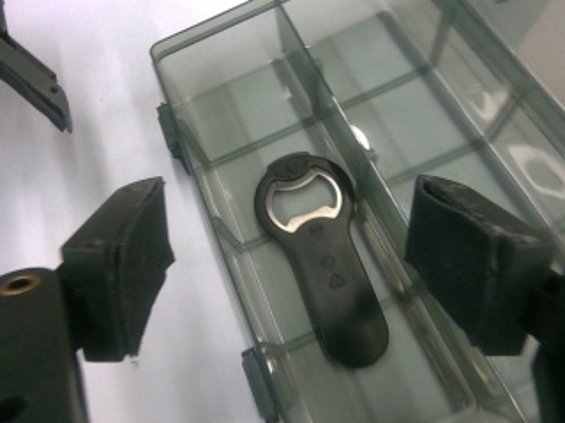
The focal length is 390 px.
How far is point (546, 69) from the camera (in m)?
0.184
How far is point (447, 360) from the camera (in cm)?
14.9
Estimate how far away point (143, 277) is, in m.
0.084
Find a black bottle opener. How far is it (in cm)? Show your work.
Pixel: (329, 291)
Edges: (292, 154), (345, 366)
Span in pixels = sqrt((345 - 292)^2 + (366 - 154)^2) = 219 px
Real span ≈ 9.8 cm
Depth = focal length * real span / span in pixels = 390 * 9.8 / 219 = 17.5 cm
